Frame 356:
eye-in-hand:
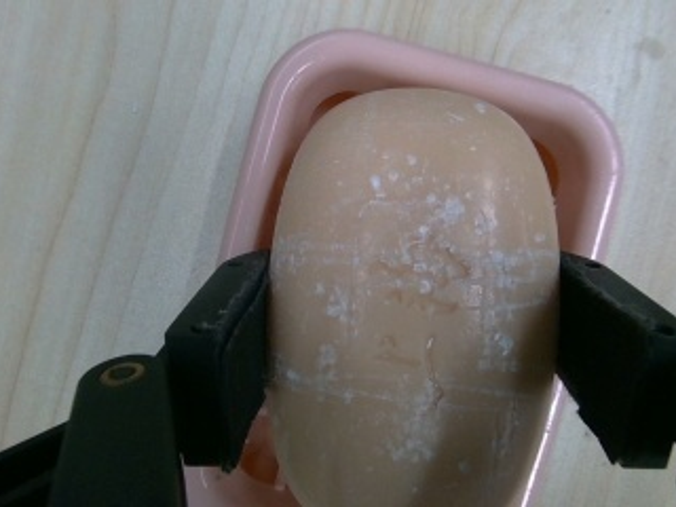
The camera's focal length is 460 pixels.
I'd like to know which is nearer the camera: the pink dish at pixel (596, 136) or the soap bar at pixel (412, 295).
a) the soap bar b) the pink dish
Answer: a
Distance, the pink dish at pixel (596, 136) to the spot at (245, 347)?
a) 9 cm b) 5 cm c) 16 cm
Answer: a
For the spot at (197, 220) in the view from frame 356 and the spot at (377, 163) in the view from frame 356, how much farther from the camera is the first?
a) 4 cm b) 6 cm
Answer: b
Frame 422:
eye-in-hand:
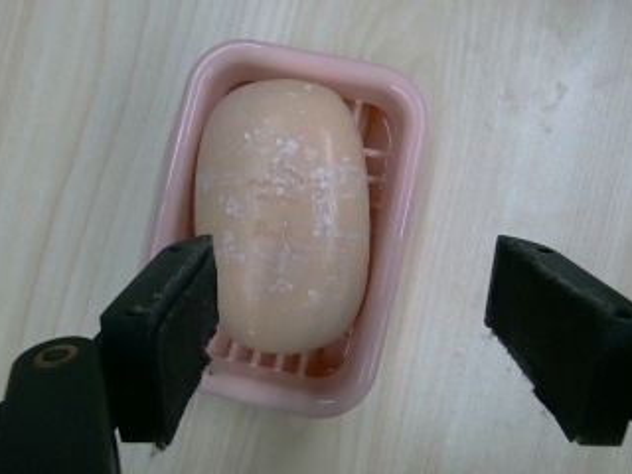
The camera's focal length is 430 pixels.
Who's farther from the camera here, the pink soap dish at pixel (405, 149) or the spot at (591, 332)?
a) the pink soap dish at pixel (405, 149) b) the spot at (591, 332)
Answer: a
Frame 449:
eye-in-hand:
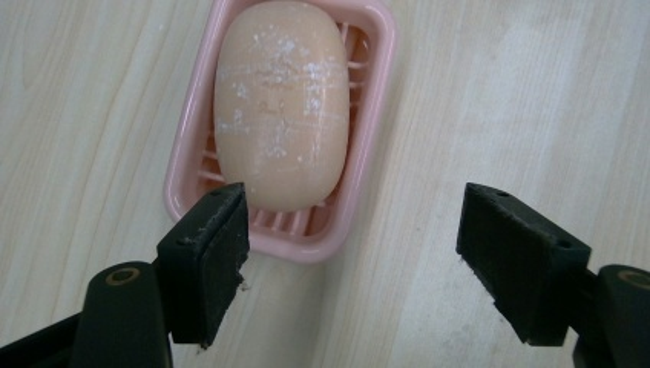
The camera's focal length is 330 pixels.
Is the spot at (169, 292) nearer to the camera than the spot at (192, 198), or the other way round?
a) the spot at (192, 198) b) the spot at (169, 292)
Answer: b
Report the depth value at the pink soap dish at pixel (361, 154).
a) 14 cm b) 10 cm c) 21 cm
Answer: a
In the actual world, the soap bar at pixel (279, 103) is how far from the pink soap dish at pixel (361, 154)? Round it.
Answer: 4 cm
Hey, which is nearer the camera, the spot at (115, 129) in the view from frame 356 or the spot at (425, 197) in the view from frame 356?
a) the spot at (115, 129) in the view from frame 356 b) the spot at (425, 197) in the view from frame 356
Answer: b
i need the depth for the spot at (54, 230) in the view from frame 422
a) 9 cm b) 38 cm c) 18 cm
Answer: c
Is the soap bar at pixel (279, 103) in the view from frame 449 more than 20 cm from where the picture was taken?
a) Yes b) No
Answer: b
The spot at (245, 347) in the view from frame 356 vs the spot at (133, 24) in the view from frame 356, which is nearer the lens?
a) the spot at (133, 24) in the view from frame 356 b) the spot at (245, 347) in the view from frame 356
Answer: b
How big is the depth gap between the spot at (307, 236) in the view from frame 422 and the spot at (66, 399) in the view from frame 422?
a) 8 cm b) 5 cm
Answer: a
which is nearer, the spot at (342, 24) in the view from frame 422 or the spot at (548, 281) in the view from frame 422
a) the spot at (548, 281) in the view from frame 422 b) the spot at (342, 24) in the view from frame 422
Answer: a
